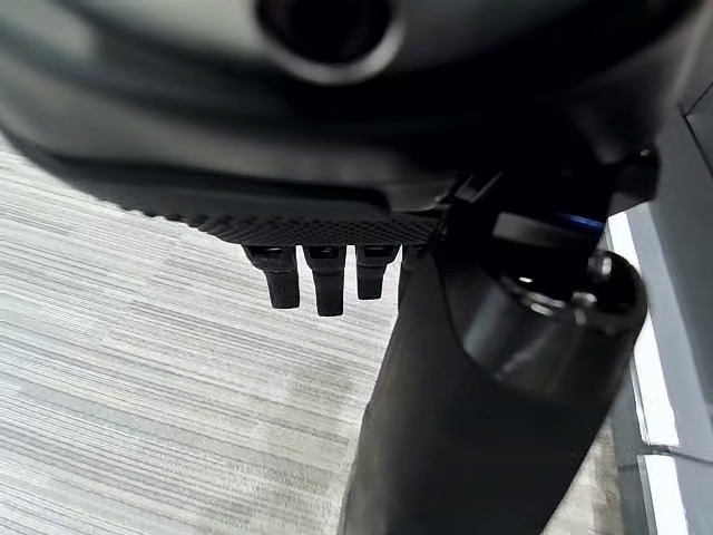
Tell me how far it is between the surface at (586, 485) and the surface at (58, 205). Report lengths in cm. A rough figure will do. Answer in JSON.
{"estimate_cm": 115}

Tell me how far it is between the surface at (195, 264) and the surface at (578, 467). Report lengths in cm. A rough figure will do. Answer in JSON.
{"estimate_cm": 73}

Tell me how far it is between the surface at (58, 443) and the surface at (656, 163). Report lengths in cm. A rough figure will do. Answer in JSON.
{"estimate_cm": 74}

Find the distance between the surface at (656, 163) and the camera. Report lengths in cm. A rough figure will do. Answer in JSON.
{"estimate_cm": 6}

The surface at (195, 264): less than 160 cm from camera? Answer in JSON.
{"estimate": true}

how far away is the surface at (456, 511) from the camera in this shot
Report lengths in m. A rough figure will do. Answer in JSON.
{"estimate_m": 0.07}

